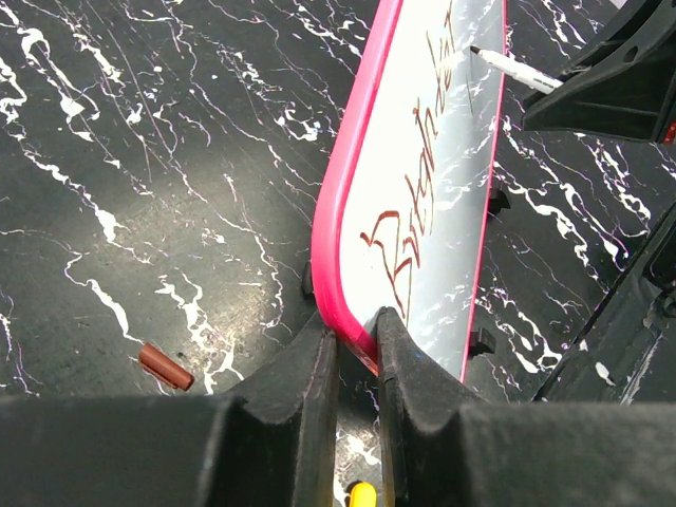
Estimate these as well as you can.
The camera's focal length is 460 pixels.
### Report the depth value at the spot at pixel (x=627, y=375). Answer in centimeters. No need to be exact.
Approx. 43 cm

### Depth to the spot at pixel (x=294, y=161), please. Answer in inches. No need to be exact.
Approx. 16 in

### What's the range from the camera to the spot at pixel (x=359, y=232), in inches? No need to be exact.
Approx. 5 in

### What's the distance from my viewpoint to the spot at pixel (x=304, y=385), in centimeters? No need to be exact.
Approx. 8 cm

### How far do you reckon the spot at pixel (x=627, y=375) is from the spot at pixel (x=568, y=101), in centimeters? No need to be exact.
Approx. 30 cm

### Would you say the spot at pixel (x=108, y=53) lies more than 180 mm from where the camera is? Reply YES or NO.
YES

